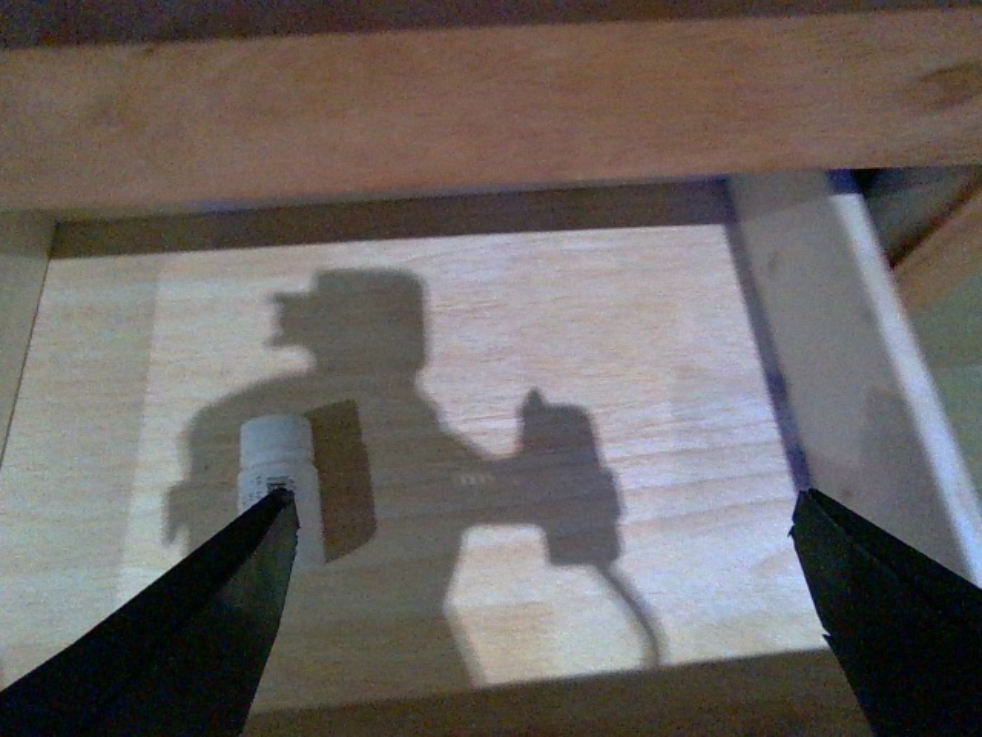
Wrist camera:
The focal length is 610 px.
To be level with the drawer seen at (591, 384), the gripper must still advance 15.4 centimetres.
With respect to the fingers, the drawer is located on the right.
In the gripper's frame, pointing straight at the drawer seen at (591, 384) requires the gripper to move down.
